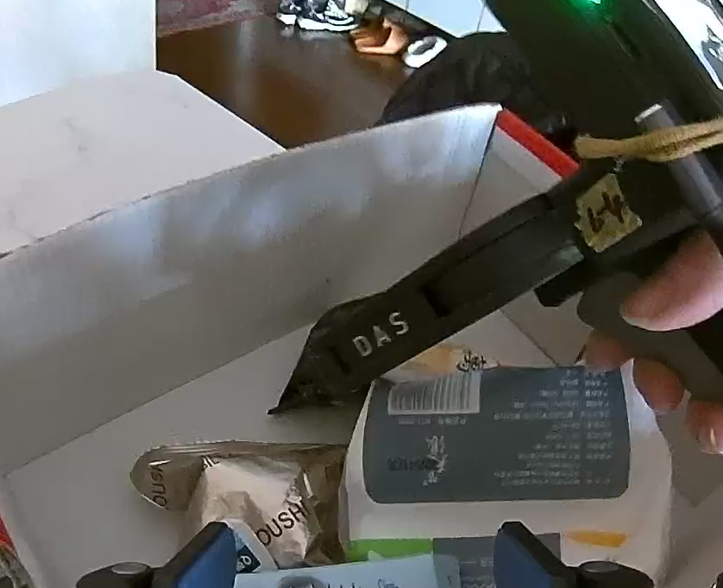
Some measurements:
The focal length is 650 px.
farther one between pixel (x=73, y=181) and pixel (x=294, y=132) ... pixel (x=294, y=132)
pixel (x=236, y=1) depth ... 100in
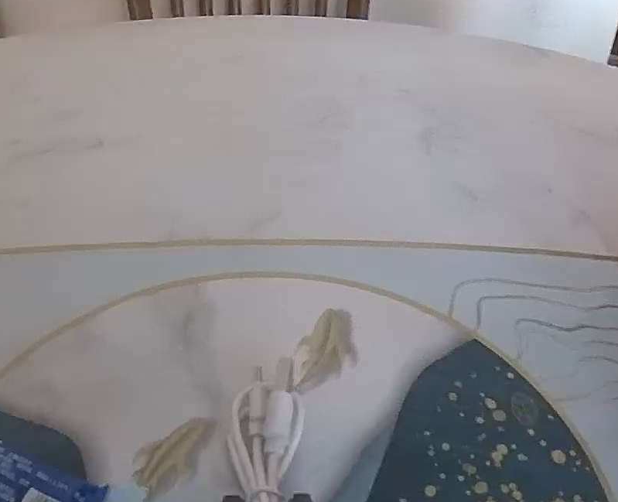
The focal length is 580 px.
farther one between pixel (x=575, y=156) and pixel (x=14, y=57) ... pixel (x=14, y=57)
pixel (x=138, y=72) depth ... 15in
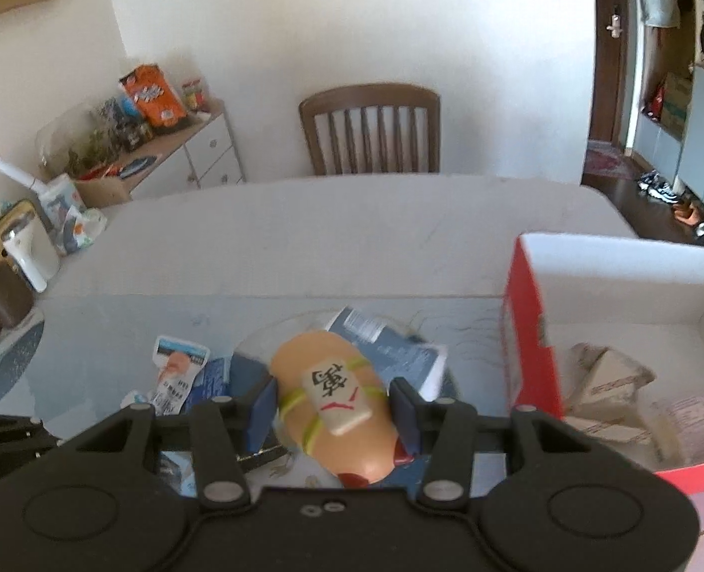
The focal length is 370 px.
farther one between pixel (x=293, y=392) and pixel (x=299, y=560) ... pixel (x=293, y=392)
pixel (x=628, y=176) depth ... 79in
